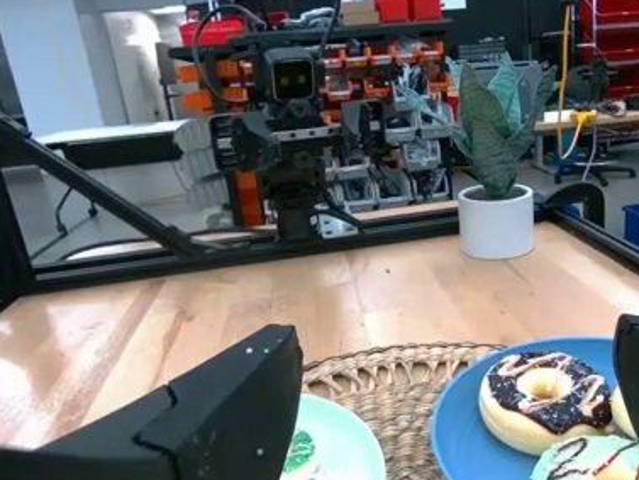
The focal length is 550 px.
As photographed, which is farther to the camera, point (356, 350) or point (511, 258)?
point (511, 258)

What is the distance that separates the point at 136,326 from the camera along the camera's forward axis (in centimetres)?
60.8

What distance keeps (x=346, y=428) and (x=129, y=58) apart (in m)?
4.936

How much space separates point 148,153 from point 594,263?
2.616m

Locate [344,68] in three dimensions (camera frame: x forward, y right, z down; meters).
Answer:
(2.171, 0.107, -0.672)

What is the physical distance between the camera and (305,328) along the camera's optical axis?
544 millimetres

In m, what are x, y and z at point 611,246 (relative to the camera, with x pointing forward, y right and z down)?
(0.603, 0.344, 0.008)

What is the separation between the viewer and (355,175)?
7.536ft

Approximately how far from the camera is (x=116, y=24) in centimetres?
470.4

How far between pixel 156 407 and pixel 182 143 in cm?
290.6

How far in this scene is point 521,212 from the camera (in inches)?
25.12

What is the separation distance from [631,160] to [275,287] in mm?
3487

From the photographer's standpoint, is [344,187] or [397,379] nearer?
[397,379]

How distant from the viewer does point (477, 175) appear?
0.639 m

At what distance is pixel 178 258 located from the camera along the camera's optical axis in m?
0.757

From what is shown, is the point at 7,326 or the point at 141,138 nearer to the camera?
the point at 7,326

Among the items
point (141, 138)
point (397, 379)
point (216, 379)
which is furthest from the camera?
point (141, 138)

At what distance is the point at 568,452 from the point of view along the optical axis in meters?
0.267

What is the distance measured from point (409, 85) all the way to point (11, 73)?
12.448 ft

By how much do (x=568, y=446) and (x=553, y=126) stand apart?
2054mm

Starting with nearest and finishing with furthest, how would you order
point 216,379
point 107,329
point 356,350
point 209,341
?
point 216,379, point 356,350, point 209,341, point 107,329

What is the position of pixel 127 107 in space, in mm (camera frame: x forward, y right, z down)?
(4845, -1550, -1093)

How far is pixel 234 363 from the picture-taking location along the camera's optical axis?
8.5cm
